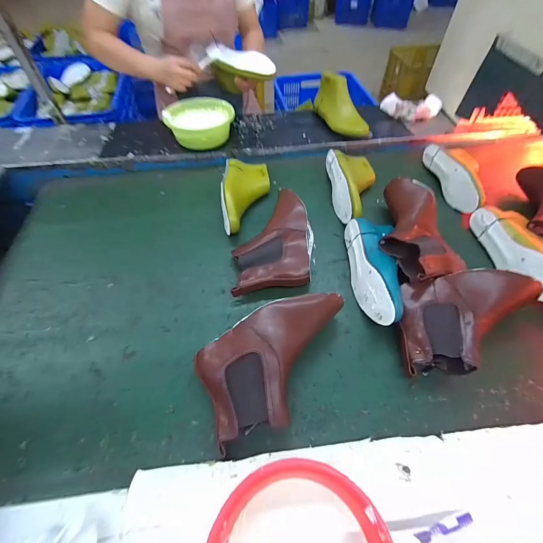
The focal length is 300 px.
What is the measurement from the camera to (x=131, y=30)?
86.5 centimetres

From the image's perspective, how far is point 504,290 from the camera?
516mm

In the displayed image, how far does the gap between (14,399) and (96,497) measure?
24.2cm

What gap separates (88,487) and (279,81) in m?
1.669

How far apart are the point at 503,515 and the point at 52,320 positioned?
2.520 feet

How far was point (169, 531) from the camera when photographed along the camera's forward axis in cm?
36.1

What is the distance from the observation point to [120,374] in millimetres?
507

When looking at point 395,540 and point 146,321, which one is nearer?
point 395,540

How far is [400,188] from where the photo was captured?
682mm

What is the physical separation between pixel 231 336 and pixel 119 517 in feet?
0.846

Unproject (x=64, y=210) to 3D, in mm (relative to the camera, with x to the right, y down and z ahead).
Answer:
(-530, -156, 757)

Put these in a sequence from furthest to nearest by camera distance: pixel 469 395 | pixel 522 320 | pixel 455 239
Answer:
pixel 455 239 → pixel 522 320 → pixel 469 395

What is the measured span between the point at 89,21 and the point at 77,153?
1.164ft

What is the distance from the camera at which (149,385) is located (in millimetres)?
497

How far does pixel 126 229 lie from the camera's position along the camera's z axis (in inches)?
28.20

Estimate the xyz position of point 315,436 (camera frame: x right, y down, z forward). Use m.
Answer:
(0.067, 0.249, 0.446)

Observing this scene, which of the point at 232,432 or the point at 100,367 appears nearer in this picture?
the point at 232,432

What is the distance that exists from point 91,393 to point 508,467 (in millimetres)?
627

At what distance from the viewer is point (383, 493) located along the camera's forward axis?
15.03 inches

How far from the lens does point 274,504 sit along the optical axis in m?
0.345

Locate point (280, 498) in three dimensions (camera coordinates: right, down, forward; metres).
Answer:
(0.011, 0.268, 0.348)

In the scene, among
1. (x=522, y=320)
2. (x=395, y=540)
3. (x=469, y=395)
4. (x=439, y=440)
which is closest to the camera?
(x=395, y=540)

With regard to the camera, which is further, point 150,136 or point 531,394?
point 150,136
